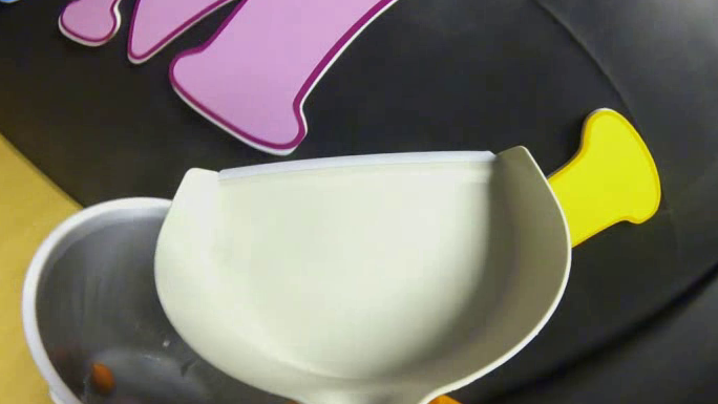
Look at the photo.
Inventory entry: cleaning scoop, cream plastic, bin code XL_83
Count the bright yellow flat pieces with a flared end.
There is one bright yellow flat piece with a flared end.
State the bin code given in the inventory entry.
XL_83
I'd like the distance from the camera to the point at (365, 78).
252 mm
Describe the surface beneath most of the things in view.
Most of the things are above a smooth black surface.
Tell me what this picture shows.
A cream-white dustpan-like scoop is in front of a round white-rimmed container, with flat pink and yellow shapes on a dark surface behind them.
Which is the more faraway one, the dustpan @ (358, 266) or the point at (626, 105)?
The point at (626, 105)
